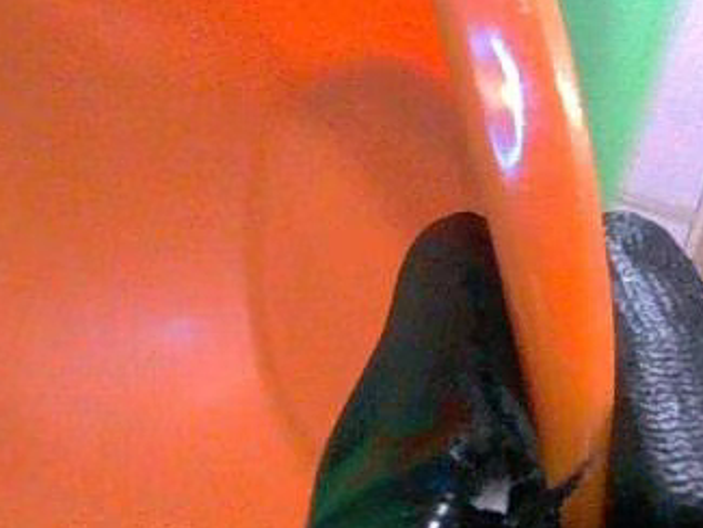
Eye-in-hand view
camera-nearest of the spot at pixel (208, 247) and the spot at pixel (563, 185): the spot at pixel (563, 185)
more remote of the spot at pixel (593, 524) and the spot at pixel (174, 319): the spot at pixel (174, 319)
estimated 3D distance, the spot at pixel (593, 524) to the spot at pixel (180, 345): 5.8 in
true distance the spot at pixel (174, 319) to the spot at pixel (591, 312): 5.9 in
range the spot at pixel (208, 247) to the spot at pixel (563, 185): 5.5 in
deeper object, the spot at pixel (180, 345) vs the spot at pixel (591, 312): the spot at pixel (180, 345)
